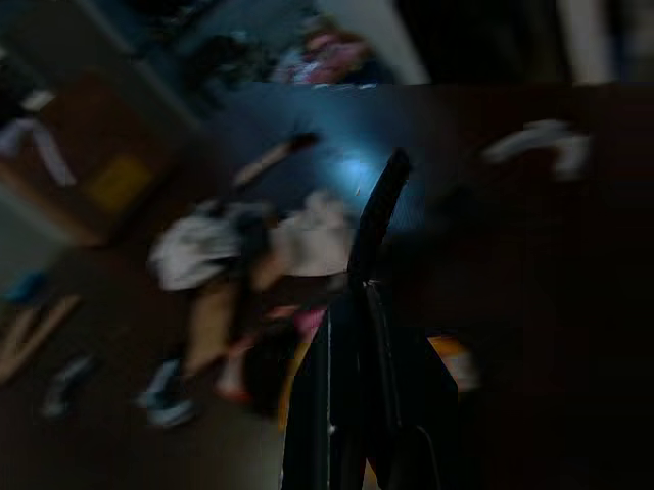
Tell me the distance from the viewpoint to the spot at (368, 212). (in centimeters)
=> 10.4 cm.
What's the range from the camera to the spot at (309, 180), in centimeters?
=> 48.3 cm.
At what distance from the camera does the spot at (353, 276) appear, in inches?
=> 4.0 in.
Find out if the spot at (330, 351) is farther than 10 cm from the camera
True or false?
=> False.
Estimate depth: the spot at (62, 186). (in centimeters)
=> 66.2 cm.
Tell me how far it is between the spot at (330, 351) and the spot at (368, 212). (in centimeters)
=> 4.1 cm.
